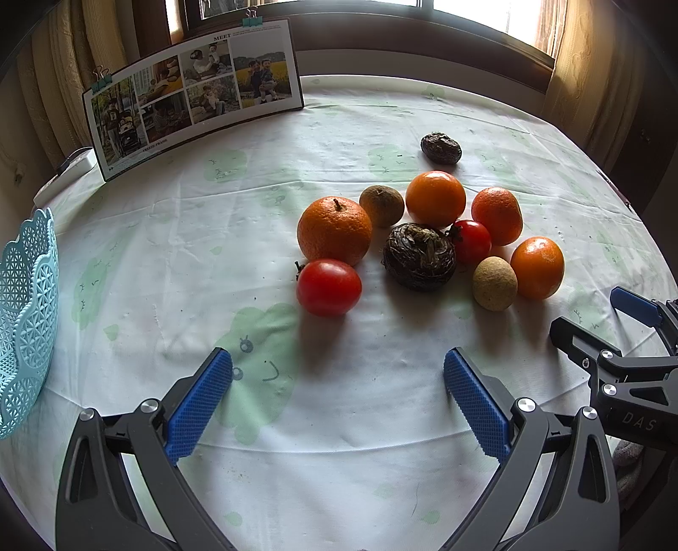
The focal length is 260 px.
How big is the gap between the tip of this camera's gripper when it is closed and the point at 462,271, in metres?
0.085

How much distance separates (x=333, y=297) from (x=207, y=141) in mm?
269

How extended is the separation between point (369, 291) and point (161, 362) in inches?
4.63

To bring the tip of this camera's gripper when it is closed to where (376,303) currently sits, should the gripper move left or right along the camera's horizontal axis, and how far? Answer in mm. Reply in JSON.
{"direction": "right", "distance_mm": 20}

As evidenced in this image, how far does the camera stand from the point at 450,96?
0.340 metres

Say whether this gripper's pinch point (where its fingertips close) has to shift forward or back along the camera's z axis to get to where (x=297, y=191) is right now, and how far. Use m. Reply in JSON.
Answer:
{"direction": "forward", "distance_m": 0.052}

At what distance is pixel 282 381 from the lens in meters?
0.107

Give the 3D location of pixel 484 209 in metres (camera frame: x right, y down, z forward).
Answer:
(0.090, -0.042, 0.137)

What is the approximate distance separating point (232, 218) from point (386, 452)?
0.167 meters

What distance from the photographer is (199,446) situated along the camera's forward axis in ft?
0.287

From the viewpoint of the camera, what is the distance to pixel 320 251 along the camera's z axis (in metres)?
0.124

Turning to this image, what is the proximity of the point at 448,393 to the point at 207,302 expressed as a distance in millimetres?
131

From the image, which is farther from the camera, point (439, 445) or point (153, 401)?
point (439, 445)

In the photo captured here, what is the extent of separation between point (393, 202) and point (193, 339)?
135 mm

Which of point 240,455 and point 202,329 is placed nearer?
point 240,455

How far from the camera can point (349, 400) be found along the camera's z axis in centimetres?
10.3

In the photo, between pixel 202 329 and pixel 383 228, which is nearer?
pixel 202 329

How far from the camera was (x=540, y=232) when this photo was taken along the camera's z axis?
16.3cm

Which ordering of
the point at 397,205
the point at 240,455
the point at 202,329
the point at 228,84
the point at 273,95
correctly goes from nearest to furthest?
the point at 240,455 < the point at 202,329 < the point at 397,205 < the point at 228,84 < the point at 273,95

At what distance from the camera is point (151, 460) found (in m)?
0.040

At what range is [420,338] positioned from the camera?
0.119 m

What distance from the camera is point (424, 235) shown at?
4.90 inches

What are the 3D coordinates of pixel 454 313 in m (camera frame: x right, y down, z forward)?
(0.062, 0.018, 0.126)

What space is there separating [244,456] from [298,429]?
0.091ft

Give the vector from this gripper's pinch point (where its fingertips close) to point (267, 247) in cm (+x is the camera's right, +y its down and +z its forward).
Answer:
(-4.1, -5.3, 2.1)

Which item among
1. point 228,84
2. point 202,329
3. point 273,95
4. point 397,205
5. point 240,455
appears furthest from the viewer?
point 273,95

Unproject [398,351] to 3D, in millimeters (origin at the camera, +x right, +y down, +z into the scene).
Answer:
(29, 34, 116)
